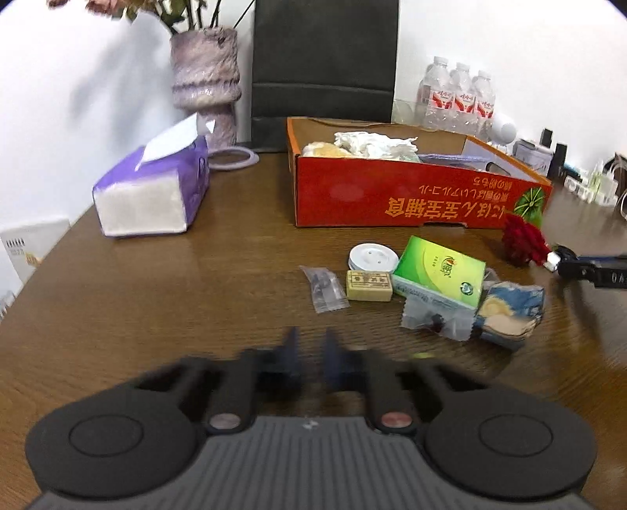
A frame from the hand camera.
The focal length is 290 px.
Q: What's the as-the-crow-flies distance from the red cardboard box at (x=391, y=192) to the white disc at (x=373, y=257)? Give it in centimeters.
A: My estimate is 7.5 cm.
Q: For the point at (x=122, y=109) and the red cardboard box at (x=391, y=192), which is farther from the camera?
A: The point at (x=122, y=109) is further away.
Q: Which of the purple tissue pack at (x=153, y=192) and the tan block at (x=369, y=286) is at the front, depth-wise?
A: It looks like the tan block is nearer.
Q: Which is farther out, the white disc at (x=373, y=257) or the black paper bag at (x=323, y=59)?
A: My answer is the black paper bag.
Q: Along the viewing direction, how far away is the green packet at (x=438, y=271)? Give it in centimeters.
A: Looks like 19.9 cm.
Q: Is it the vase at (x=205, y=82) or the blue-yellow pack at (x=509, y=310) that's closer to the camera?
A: That would be the blue-yellow pack.
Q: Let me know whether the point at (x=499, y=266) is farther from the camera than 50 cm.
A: No
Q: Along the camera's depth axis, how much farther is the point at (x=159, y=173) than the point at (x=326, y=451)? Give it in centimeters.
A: 18.1 cm more distance.
